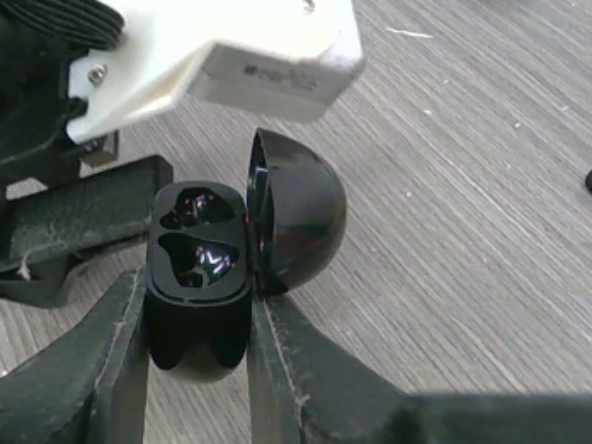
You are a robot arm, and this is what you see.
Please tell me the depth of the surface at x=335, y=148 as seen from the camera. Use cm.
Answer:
The camera is 32.6 cm from the surface at x=335, y=148.
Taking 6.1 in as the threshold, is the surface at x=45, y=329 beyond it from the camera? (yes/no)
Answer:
Yes.
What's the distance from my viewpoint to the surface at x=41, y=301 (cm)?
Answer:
It's 25.4 cm away.
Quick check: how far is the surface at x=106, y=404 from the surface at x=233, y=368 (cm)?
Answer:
It's about 5.3 cm.
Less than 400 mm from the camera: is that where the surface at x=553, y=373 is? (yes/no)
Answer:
Yes.
